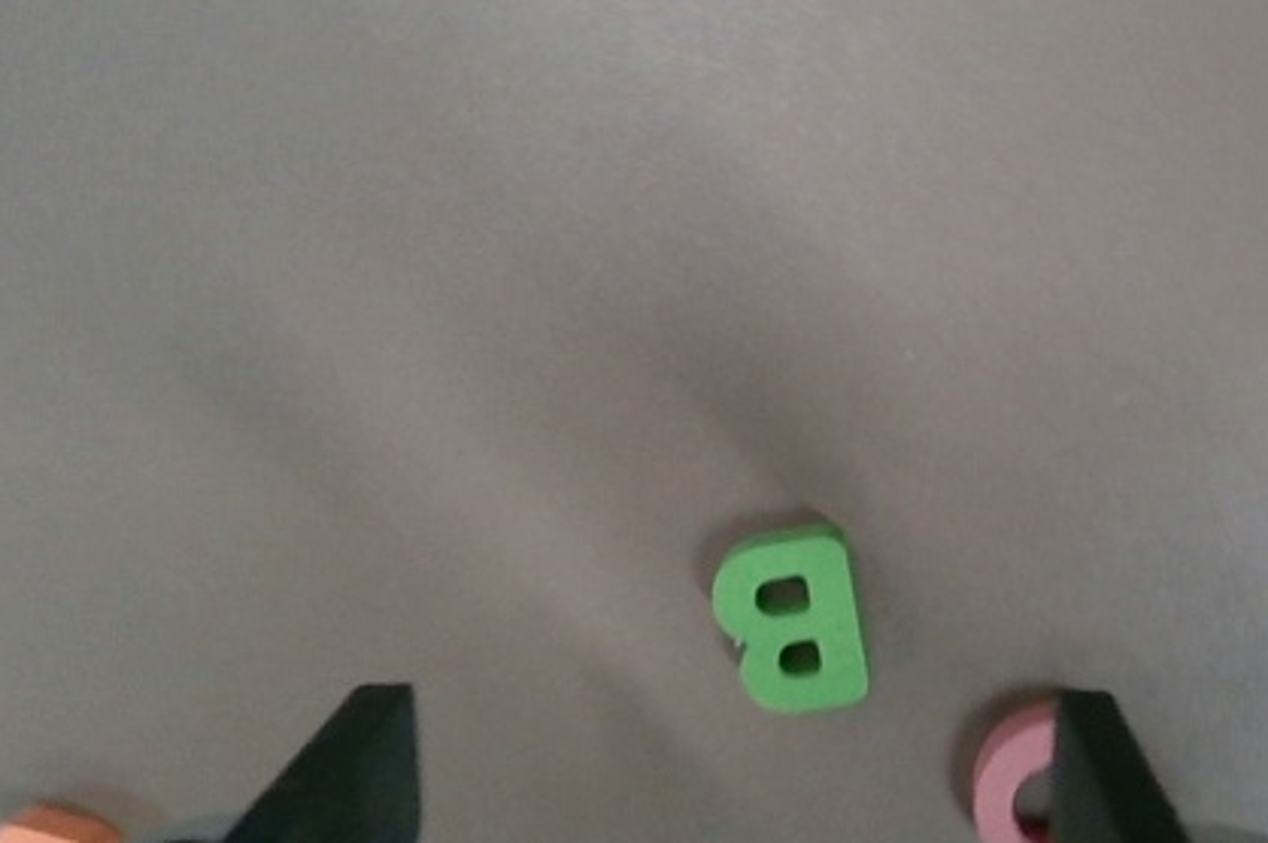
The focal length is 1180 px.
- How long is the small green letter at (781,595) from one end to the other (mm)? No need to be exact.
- Around 33 mm.
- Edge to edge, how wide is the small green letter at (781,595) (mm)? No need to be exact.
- Around 23 mm.
